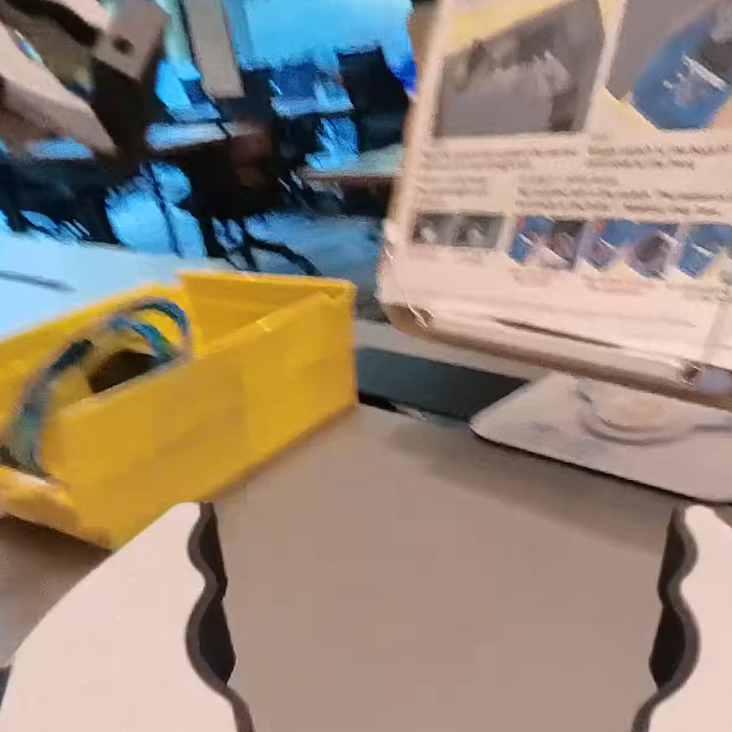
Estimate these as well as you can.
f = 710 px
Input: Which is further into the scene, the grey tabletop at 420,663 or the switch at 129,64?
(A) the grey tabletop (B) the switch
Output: B
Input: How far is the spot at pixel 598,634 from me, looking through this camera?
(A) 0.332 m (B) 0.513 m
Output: A
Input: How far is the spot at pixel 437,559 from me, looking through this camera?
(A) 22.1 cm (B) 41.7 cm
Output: B
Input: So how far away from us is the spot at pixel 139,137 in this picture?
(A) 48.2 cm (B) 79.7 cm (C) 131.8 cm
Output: A
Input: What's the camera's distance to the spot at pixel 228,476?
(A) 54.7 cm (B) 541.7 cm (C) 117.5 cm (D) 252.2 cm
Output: A
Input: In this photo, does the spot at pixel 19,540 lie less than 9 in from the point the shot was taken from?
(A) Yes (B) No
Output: B
